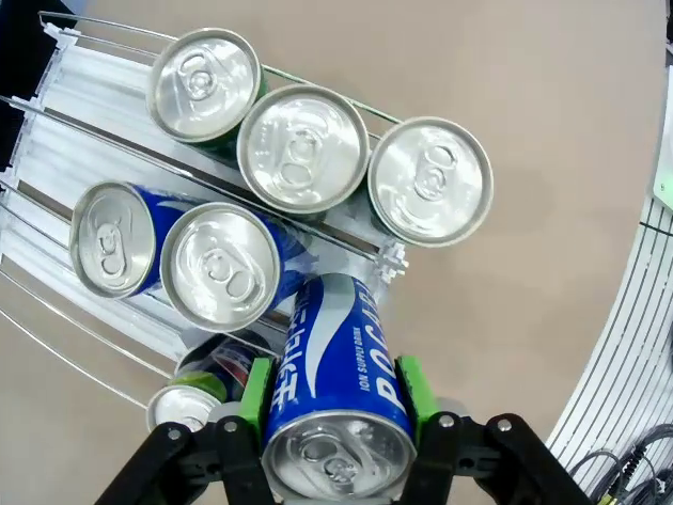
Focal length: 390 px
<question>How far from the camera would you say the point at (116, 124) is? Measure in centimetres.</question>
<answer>27.5 centimetres.</answer>
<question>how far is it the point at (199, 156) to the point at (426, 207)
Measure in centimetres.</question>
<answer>20.2 centimetres.</answer>
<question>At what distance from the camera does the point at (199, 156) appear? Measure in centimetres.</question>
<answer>28.0 centimetres.</answer>
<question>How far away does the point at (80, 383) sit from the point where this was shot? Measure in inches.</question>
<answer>11.7 inches.</answer>
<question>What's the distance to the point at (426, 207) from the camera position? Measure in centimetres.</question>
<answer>15.0 centimetres.</answer>
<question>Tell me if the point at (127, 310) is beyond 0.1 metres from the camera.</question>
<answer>Yes.</answer>
